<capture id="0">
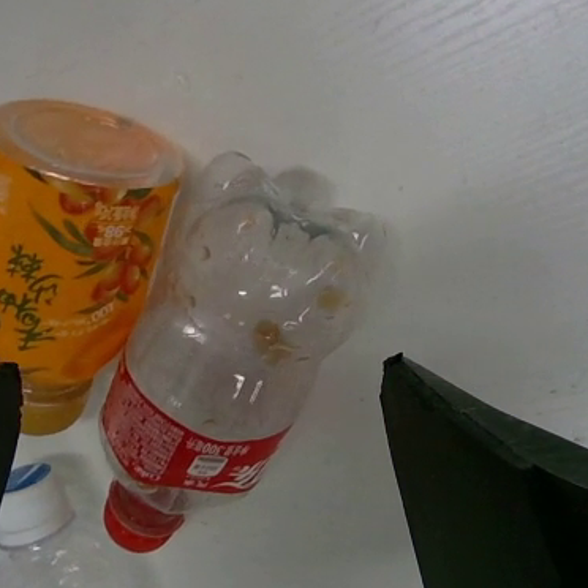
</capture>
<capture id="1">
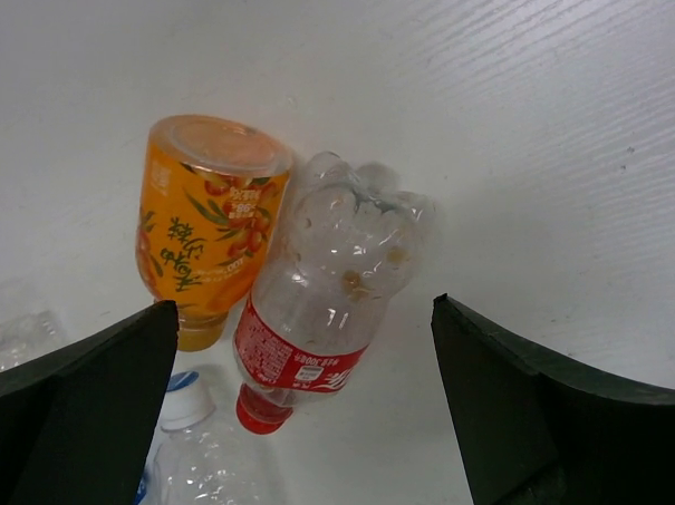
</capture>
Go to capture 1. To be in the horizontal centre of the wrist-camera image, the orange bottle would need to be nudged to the right.
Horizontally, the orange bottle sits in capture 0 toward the left.
